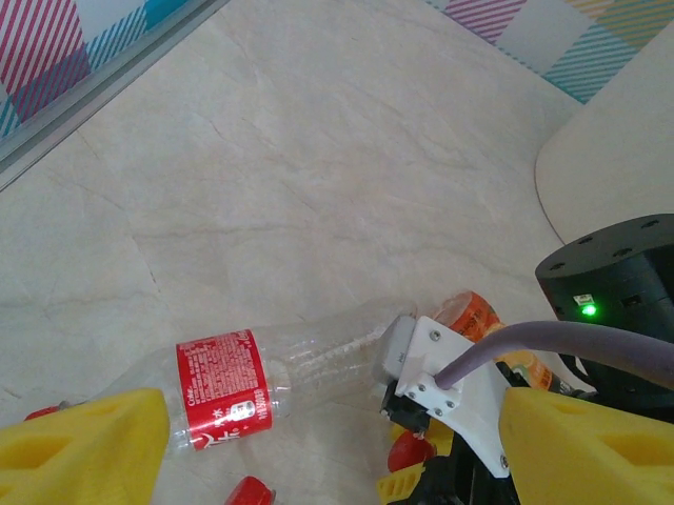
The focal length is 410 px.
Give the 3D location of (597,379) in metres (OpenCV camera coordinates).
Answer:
(0.109, 0.051, 0.167)

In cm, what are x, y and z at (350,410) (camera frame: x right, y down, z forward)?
(1.4, 11.5, 30.2)

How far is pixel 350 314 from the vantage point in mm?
335

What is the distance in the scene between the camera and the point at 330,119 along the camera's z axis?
0.417 metres

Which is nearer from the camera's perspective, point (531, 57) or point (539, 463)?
point (539, 463)

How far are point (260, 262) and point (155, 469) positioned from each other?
0.805 ft

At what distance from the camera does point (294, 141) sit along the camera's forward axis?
1.282ft

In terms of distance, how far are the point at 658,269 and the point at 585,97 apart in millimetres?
578

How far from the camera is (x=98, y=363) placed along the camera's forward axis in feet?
0.868

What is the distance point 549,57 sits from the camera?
58.3cm

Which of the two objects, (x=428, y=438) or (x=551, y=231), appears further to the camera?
(x=551, y=231)

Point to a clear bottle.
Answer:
(221, 389)

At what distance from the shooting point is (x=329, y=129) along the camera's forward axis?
411mm

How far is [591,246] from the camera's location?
176mm

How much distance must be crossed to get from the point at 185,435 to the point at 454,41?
0.557 meters

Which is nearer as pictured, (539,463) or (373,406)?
(539,463)

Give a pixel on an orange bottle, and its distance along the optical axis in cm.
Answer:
(474, 316), 29.5 cm

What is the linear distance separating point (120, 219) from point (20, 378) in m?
0.122

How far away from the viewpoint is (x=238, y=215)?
1.117 feet
